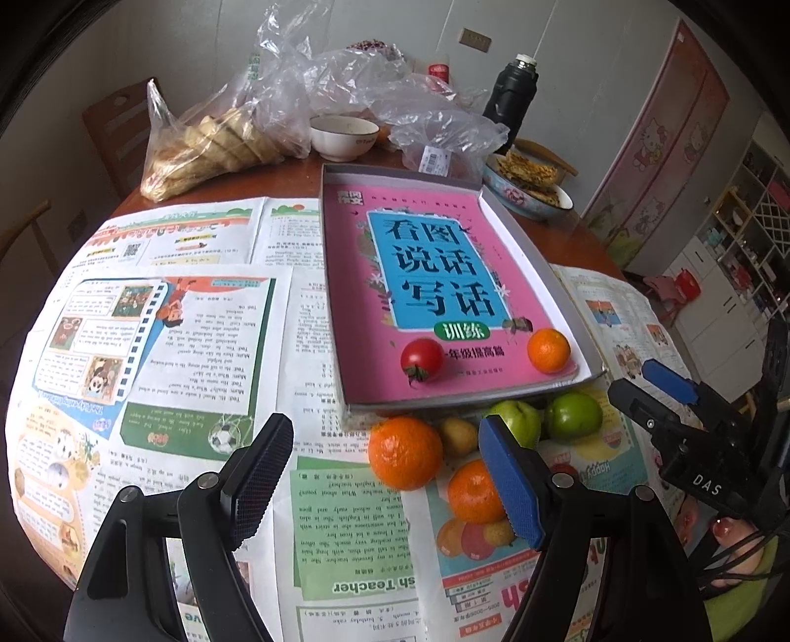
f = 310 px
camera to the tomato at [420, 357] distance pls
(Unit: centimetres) Roughly 18.9 cm.
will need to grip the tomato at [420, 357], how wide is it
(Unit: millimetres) The tomato at [420, 357]: about 30 mm.
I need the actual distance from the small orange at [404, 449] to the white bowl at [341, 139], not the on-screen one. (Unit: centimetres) Around 40.6 cm.
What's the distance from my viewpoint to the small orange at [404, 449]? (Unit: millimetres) Close to 150 mm.
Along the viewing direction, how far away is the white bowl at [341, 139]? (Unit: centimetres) It's about 36.2 cm away.
